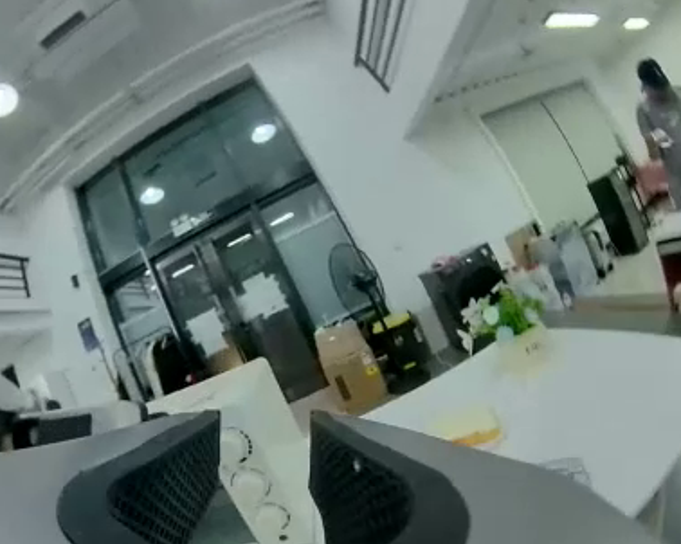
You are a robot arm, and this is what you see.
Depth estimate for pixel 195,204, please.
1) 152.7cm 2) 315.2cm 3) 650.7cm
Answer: 2
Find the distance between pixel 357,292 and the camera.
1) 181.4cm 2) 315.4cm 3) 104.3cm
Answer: 2
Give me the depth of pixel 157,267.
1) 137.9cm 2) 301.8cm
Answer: 2
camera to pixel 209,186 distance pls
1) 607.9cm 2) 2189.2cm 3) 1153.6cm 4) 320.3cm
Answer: 4
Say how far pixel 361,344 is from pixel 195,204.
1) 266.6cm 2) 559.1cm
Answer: 1
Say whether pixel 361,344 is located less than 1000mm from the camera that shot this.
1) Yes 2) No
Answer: 2
